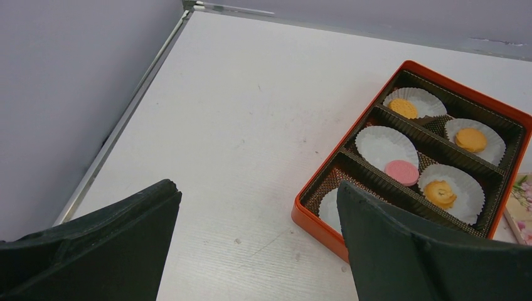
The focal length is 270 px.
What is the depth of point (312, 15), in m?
0.593
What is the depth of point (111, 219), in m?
0.089
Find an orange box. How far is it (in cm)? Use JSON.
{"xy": [466, 103], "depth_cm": 42.0}
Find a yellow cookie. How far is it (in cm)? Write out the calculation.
Location: (399, 105)
Opposite edges: (391, 100), (417, 114)
Size in the image = sqrt((417 - 391)^2 + (114 - 100)^2) = 30 px
Actual size ≈ 4.7 cm
Depth = focal length * actual size / size in the image = 270 * 4.7 / 30 = 42.3 cm
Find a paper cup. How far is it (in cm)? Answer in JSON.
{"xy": [468, 205], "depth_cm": 36.3}
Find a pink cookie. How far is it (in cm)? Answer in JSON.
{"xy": [399, 168], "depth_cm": 38.7}
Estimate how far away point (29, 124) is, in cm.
33.9
